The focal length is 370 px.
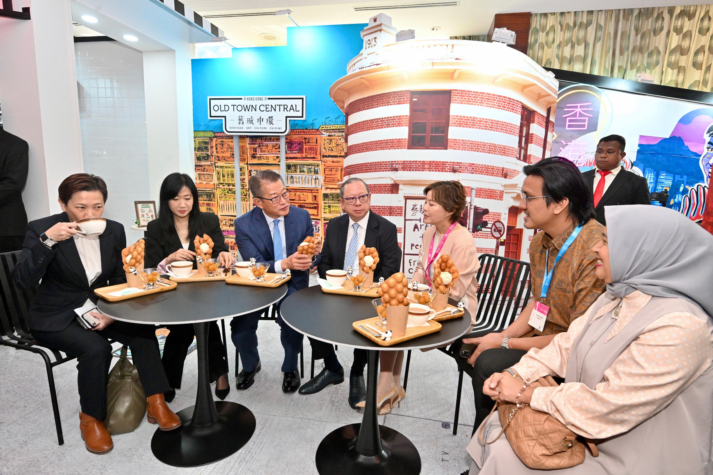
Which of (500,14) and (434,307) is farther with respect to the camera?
(500,14)

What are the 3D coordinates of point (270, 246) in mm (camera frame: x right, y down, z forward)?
(-702, 74, 3006)

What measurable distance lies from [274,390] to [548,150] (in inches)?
174

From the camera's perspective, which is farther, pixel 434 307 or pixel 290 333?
pixel 290 333

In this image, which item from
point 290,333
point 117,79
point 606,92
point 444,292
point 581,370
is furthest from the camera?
point 117,79

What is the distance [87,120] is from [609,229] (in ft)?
23.7

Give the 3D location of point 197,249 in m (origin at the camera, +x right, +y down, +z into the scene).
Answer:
(-1.07, 0.08, 2.48)

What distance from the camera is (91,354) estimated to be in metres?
2.14

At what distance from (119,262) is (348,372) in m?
1.95

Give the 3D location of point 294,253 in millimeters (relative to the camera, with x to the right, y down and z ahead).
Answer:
(-448, 118, 2658)

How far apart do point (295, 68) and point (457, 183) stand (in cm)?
368

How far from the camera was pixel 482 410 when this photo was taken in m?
1.82

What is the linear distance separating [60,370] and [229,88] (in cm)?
407

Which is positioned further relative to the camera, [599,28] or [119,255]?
[599,28]

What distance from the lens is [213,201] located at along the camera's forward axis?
19.0 ft

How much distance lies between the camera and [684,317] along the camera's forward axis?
113cm

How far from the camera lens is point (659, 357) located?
1.13 m

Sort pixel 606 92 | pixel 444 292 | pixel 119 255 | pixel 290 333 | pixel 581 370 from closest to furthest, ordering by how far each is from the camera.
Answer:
1. pixel 581 370
2. pixel 444 292
3. pixel 119 255
4. pixel 290 333
5. pixel 606 92

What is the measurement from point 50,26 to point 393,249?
3827mm

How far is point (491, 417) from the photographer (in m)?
1.57

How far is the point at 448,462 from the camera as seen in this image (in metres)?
2.16

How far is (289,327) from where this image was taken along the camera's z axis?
297cm

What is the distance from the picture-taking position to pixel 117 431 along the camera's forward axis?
230 centimetres
